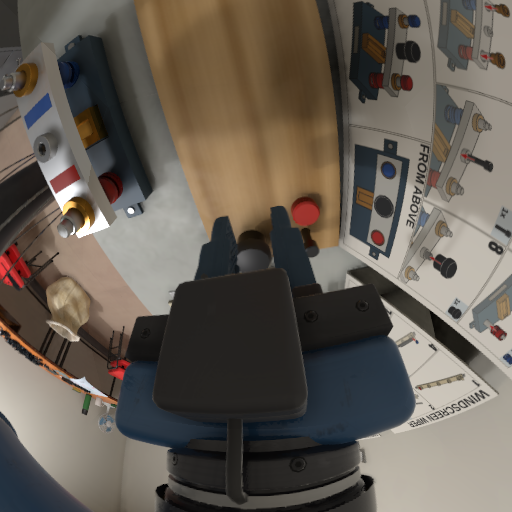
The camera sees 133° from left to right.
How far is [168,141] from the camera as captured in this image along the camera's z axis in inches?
7.71

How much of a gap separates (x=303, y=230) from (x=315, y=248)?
3.6 centimetres

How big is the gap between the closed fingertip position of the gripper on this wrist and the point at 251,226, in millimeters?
92

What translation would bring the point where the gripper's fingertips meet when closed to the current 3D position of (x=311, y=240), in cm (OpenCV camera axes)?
(6.1, 0.4, 7.2)

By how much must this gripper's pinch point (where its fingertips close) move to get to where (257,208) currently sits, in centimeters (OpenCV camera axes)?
(0.4, -3.1, 7.6)

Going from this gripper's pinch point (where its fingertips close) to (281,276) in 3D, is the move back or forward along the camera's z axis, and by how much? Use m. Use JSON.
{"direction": "back", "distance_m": 0.103}

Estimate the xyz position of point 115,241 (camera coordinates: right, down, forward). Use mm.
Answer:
(-203, -21, 274)

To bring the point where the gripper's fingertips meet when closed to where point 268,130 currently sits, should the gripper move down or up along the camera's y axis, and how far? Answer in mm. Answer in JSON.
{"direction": "up", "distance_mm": 95}

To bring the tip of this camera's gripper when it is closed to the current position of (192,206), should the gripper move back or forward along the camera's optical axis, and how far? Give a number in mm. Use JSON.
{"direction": "forward", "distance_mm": 91}

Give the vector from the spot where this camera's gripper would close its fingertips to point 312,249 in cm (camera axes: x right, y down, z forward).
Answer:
(6.1, 1.4, 6.6)

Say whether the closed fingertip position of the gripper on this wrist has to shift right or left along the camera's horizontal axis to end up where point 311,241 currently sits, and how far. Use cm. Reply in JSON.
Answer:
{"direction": "right", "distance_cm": 6.1}

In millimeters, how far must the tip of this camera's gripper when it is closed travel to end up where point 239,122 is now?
102

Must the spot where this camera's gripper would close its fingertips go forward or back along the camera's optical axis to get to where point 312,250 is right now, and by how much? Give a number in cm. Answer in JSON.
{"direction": "forward", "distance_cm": 6.7}

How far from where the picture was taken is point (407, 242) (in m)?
0.184

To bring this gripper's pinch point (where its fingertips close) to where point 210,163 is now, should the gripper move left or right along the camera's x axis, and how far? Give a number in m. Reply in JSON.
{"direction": "left", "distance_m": 0.042}

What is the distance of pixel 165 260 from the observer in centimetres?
30.0

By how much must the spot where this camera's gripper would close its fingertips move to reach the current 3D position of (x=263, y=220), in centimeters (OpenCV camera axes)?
(1.1, -1.9, 8.6)

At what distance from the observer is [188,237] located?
0.906 ft
